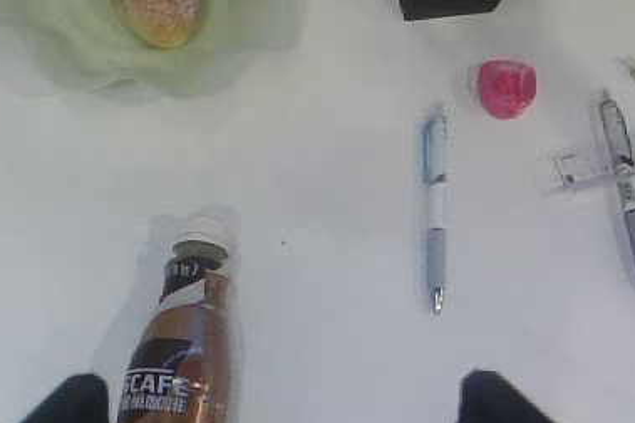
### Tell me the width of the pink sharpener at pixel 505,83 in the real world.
0.038 metres

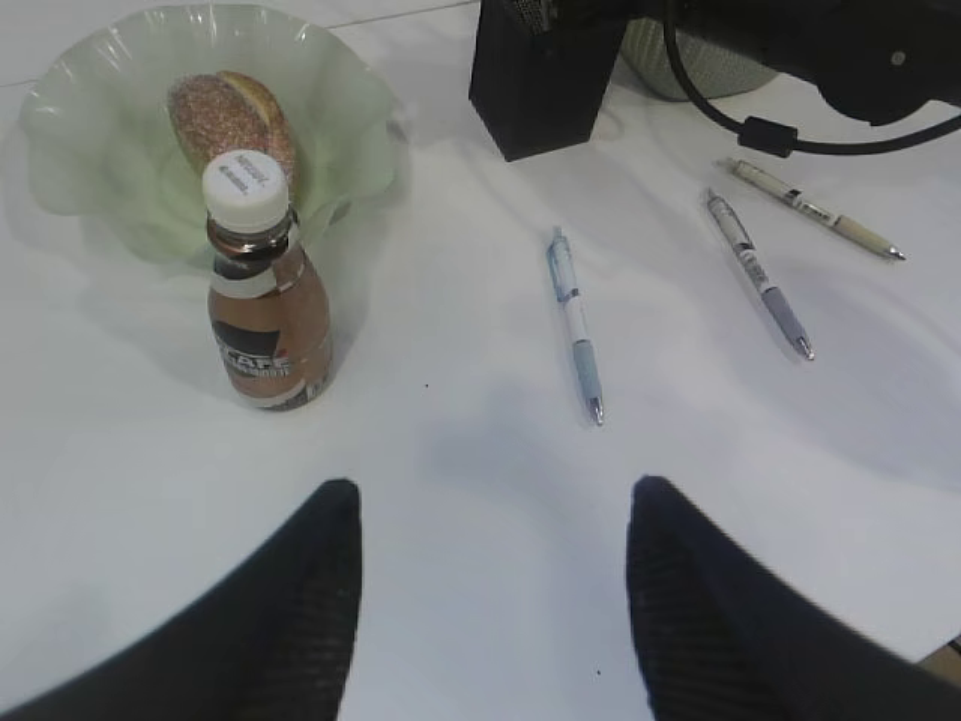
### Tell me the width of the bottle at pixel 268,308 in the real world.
0.049 metres

